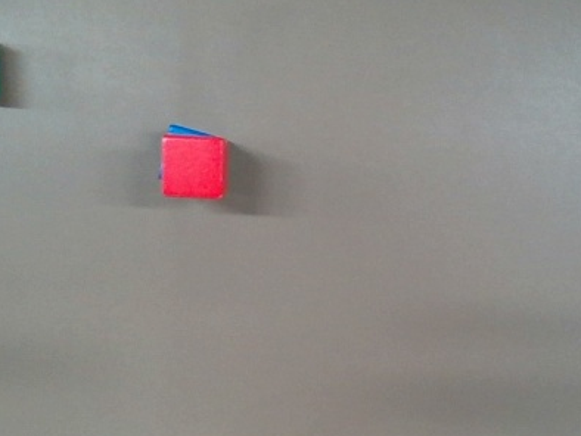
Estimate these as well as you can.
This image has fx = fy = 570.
### Any idea how wide the red block is in cm?
About 5.4 centimetres.

### Give me the range from the camera to the red block. Measure in cm.
About 48.5 centimetres.

